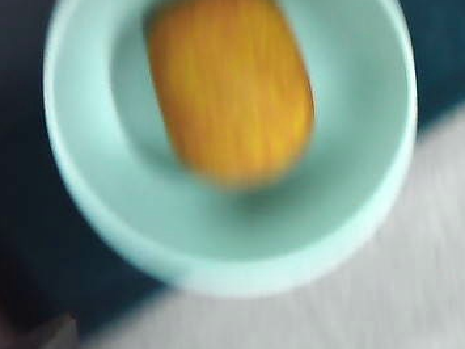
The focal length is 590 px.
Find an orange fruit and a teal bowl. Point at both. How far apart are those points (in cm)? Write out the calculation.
Orange fruit: at (231, 82), depth ≈ 20.7 cm
Teal bowl: at (375, 42), depth ≈ 21.7 cm
Offset in the image plane ≈ 5.4 cm
Depth offset = 21.7 − 20.7 = 1.0 cm
Distance = √(offset in the image plane² + depth offset²) = √(5.4² + 1.0²) = 5.5 cm
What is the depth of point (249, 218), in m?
0.227
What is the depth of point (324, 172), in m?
0.230
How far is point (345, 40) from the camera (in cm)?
22.7
